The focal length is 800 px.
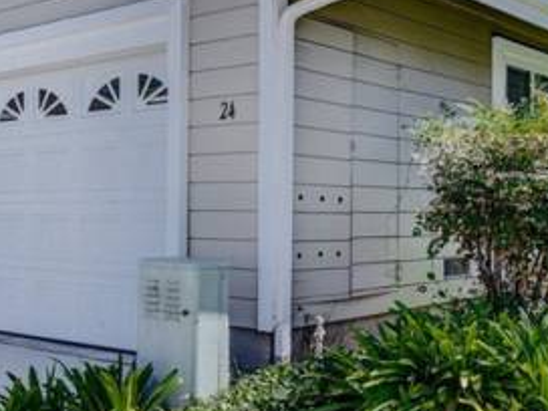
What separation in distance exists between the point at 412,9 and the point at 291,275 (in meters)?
2.66

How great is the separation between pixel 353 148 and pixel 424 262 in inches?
58.5

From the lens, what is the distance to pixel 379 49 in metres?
6.34

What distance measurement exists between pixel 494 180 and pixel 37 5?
4.19m

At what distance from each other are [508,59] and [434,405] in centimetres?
484

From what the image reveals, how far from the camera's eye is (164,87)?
20.4ft

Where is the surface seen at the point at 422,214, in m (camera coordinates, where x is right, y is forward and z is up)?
(1.16, 6.08, -0.07)

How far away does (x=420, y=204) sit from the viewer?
22.6 ft

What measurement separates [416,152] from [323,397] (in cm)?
226

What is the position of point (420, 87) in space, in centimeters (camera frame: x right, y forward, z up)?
(128, 677, 102)

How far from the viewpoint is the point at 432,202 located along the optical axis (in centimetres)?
598

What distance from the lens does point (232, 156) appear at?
5565 millimetres

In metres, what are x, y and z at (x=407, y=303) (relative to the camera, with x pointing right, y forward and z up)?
(1.17, 6.76, -0.84)

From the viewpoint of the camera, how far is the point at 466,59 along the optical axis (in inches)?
289

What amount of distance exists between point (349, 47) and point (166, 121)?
1.48m

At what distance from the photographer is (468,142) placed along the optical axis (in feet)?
18.5

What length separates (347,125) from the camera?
6026mm

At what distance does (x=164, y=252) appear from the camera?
19.5ft
